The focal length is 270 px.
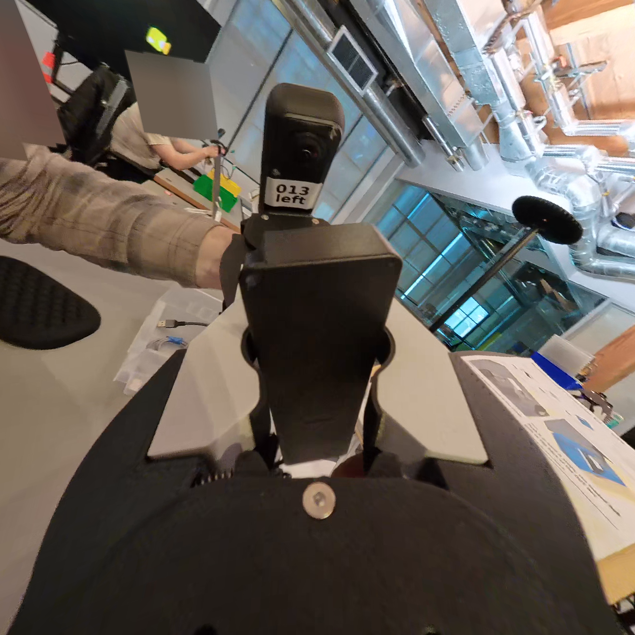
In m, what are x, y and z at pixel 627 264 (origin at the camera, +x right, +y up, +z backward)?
(3.041, 0.518, -2.616)

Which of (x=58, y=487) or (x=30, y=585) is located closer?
(x=30, y=585)

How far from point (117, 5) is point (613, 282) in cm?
573.8

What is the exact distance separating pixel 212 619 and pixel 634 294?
4489 millimetres

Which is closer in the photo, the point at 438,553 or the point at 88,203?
the point at 438,553

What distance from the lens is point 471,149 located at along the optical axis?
333.6 cm

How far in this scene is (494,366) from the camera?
1.615ft

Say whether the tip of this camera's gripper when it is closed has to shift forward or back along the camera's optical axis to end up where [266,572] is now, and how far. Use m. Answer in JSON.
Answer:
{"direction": "back", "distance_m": 0.111}

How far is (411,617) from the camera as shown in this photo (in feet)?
0.123

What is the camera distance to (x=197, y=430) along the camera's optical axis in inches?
2.58

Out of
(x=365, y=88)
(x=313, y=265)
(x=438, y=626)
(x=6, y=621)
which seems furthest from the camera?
(x=365, y=88)

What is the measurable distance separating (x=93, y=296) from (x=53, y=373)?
18.7 centimetres

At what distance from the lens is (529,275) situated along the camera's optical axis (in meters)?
4.145

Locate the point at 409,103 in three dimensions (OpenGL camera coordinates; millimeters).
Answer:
(1431, 3315, -4124)

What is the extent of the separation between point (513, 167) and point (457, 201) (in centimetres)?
178.7

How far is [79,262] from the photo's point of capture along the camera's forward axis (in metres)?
0.524

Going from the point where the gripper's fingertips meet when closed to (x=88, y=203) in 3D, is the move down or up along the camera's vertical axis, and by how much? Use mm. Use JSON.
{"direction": "up", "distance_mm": 103}

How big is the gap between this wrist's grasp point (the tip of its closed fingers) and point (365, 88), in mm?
4793

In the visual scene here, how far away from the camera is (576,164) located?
2.454 meters

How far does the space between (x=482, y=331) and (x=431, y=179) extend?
9.373 feet

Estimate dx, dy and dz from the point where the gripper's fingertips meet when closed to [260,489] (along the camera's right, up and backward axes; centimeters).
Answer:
(-1.1, -4.8, 10.1)

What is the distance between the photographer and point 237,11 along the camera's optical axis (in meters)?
3.576

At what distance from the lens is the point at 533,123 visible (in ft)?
7.848

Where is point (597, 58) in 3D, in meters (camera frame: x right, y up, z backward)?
(2.332, 2.163, -2.221)

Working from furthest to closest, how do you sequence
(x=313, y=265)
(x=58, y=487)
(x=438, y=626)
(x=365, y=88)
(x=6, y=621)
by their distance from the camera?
(x=365, y=88) → (x=58, y=487) → (x=6, y=621) → (x=313, y=265) → (x=438, y=626)

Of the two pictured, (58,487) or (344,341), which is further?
(58,487)

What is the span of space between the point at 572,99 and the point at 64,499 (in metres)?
3.702
